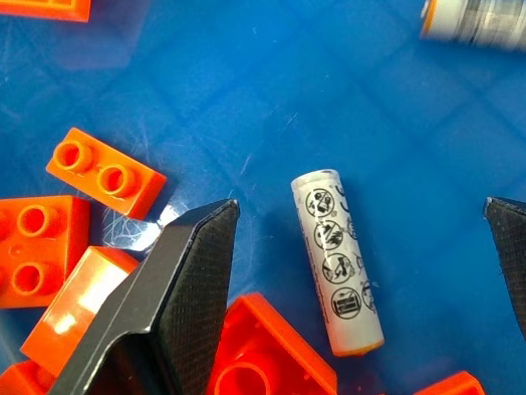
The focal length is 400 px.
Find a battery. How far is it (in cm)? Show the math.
Location: (344, 292)
Edge pixels: (314, 172), (361, 355)
Apparent size = √((361 − 314)² + (355 − 172)²) = 189 px
Physical size ≈ 5.0 cm
Distance from the camera = focal length × physical size ÷ apparent size = 400 × 5.0 ÷ 189 = 10.6 cm
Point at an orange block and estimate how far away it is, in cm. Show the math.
Location: (83, 162)
Edge pixels: (55, 147), (153, 200)
Apparent size = √((153 − 55)² + (200 − 147)²) = 111 px
Physical size ≈ 3.2 cm
Distance from the camera = focal length × physical size ÷ apparent size = 400 × 3.2 ÷ 111 = 11.5 cm
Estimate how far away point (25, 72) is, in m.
0.135
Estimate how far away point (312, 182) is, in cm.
11.1
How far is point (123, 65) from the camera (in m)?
0.135
